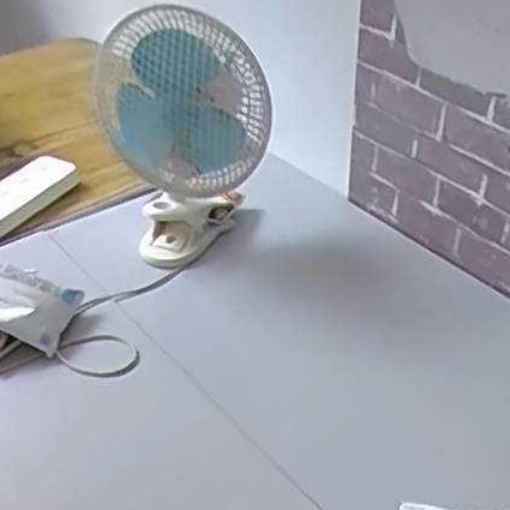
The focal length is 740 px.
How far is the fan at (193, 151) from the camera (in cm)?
91.1
